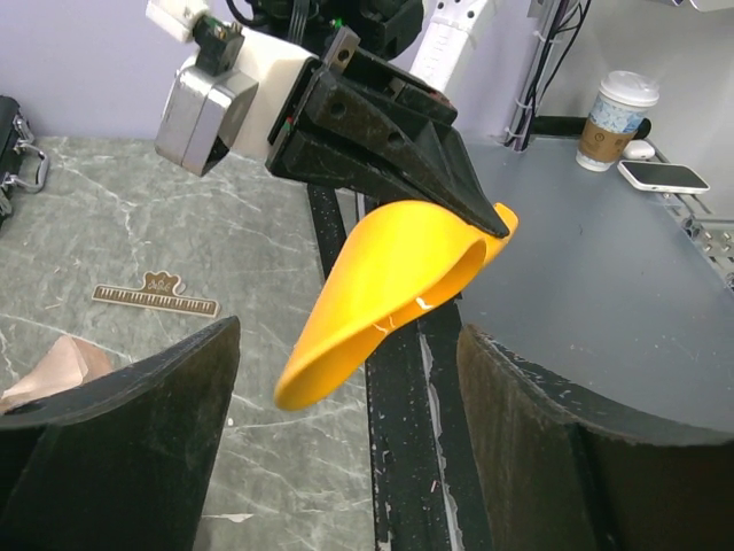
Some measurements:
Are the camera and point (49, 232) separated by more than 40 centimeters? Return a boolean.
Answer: true
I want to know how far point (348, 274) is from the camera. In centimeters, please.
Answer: 15.0
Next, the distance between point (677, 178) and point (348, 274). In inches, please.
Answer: 33.2
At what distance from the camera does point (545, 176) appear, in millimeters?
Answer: 760
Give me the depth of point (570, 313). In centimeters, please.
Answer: 55.1
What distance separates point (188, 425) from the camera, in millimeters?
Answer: 108
